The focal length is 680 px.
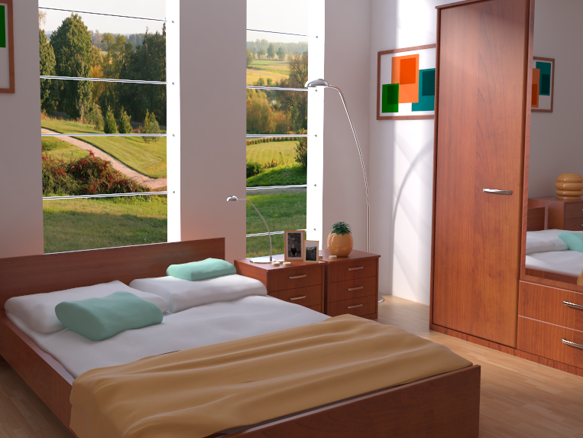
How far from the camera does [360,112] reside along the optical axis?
5.23 metres

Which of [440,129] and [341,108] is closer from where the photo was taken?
[440,129]

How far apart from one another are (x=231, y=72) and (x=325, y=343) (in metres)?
2.26

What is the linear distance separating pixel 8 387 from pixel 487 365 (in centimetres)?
244

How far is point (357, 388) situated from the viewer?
8.11ft

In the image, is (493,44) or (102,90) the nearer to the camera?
(493,44)

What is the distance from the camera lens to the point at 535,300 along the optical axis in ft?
12.3

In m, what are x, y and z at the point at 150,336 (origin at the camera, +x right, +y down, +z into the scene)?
(-0.62, 0.52, 3.00)

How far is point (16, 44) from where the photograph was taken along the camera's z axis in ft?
12.0

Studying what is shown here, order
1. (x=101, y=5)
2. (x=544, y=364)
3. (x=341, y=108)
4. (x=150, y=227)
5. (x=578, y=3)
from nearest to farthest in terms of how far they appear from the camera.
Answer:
(x=578, y=3)
(x=544, y=364)
(x=341, y=108)
(x=101, y=5)
(x=150, y=227)

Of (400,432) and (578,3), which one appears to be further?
(578,3)

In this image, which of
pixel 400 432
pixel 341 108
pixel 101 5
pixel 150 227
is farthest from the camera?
pixel 150 227

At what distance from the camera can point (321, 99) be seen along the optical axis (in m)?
5.02

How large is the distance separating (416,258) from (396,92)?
1228 millimetres

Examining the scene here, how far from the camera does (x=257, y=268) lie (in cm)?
407

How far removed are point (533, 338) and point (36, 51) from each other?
317 centimetres

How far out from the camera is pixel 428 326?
4403mm

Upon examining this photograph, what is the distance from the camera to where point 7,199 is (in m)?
3.72

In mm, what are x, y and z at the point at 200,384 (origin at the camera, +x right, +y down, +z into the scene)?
(-327, 591, 2441)

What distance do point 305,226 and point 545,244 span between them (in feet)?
11.8

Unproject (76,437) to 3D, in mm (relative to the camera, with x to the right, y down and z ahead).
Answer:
(-792, 806, 2494)

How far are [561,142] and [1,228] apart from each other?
3035mm

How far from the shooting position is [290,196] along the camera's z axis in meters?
6.96
